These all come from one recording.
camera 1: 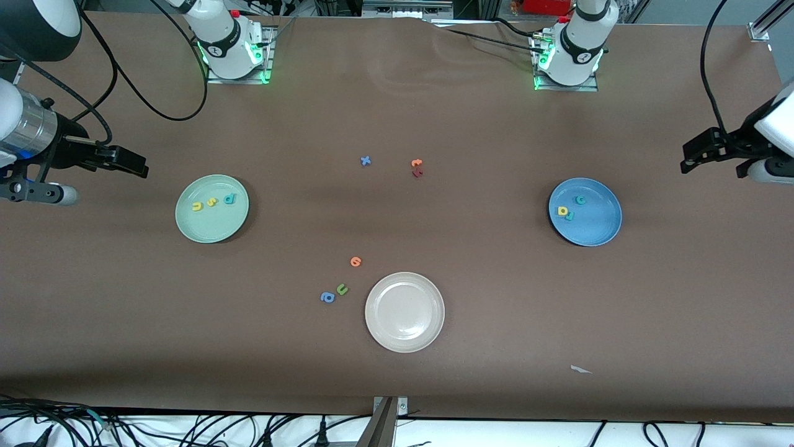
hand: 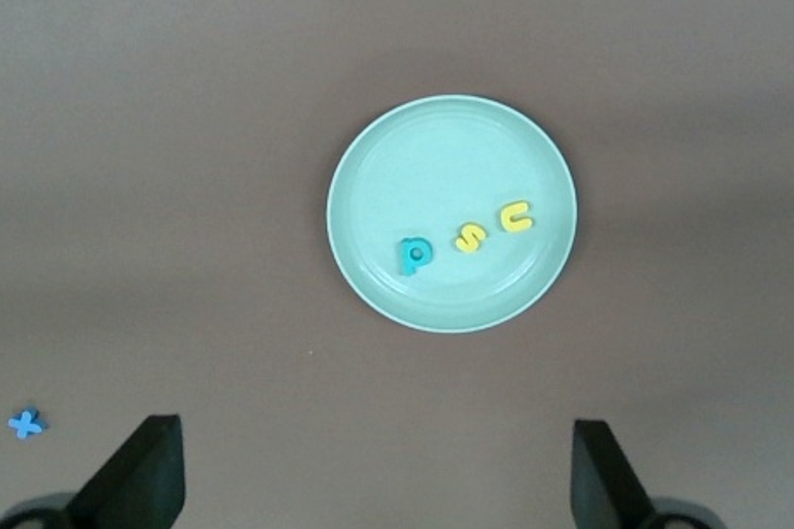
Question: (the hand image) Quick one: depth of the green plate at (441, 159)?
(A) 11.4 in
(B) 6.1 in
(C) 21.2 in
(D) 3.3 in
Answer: (C)

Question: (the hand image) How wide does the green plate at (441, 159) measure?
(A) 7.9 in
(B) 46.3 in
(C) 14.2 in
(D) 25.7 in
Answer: (A)

